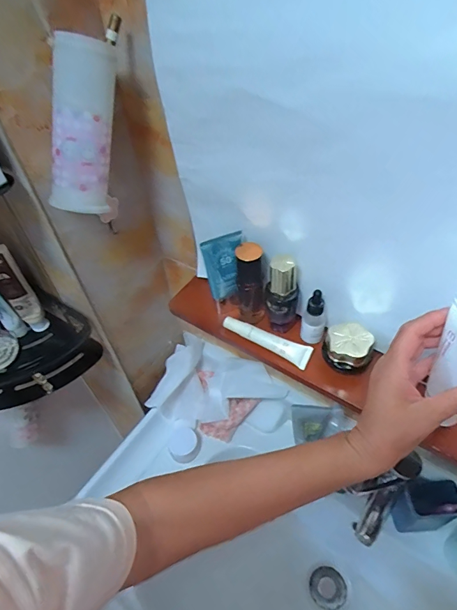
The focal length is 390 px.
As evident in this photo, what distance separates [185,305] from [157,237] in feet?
0.43

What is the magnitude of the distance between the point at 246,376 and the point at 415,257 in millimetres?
396

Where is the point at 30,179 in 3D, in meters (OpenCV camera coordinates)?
(-0.206, -0.131, 0.403)

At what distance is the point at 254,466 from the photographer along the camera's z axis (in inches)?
14.14

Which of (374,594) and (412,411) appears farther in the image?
(374,594)

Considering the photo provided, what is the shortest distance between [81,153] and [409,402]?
381 mm

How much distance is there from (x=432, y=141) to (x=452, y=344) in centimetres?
16.6

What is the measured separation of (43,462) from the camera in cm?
80.2

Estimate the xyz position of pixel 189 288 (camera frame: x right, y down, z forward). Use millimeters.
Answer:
(-58, -24, 573)

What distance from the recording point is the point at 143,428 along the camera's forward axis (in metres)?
0.70

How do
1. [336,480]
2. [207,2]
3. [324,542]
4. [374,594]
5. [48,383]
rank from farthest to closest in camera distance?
[324,542] > [374,594] > [48,383] > [336,480] > [207,2]

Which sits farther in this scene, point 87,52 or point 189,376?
point 189,376

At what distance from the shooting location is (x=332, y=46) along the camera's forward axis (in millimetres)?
293

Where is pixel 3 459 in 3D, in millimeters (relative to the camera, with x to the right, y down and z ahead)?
(-432, 297, 745)

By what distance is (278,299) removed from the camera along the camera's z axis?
18.48 inches

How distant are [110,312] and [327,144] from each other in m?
0.41

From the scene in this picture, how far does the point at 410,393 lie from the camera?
329 millimetres

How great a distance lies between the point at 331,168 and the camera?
35.0cm

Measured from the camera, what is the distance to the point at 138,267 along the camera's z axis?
24.24 inches

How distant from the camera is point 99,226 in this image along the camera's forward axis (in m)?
0.51

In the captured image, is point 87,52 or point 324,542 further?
point 324,542

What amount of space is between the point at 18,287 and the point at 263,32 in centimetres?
47.1

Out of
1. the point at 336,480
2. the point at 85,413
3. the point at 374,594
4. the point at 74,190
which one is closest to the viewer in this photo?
the point at 336,480
